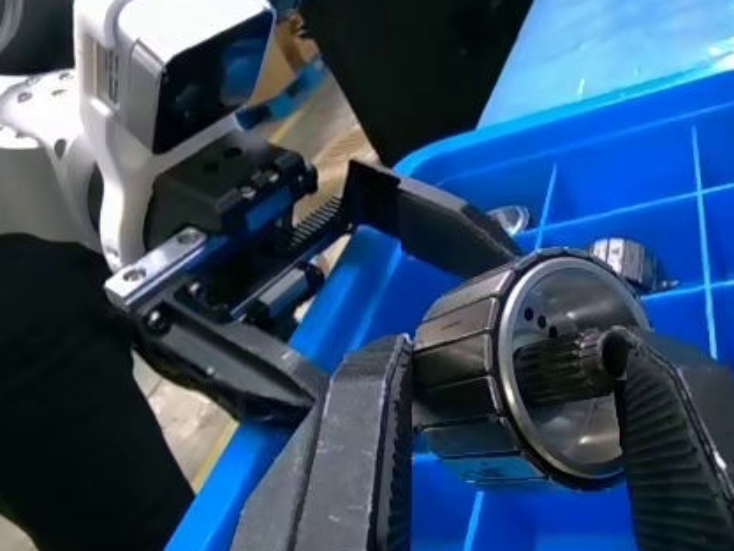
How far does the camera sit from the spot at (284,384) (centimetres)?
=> It's 16.9 cm away.
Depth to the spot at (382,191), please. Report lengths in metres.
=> 0.226 m.
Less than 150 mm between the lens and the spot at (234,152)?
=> no
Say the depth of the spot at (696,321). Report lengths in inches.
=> I'd estimate 7.0 in.
